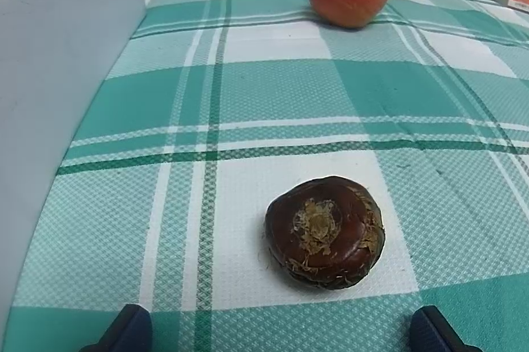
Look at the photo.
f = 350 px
<question>the dark brown round fruit located at <325, 232> how wide
(A) 39 mm
(B) 11 mm
(C) 20 mm
(D) 6 mm</question>
<answer>A</answer>
